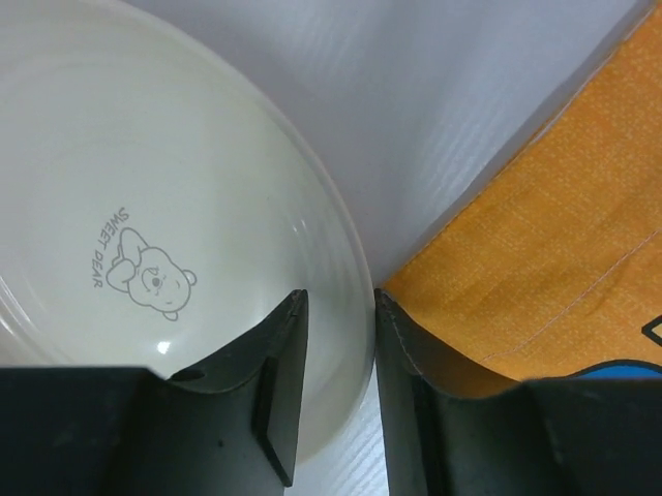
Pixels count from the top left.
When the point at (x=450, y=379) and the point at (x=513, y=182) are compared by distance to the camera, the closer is the point at (x=450, y=379).
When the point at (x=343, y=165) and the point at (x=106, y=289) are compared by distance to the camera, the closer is the point at (x=343, y=165).
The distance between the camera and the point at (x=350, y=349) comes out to 14.6 centimeters.
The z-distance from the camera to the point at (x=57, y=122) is 13.5 centimeters.
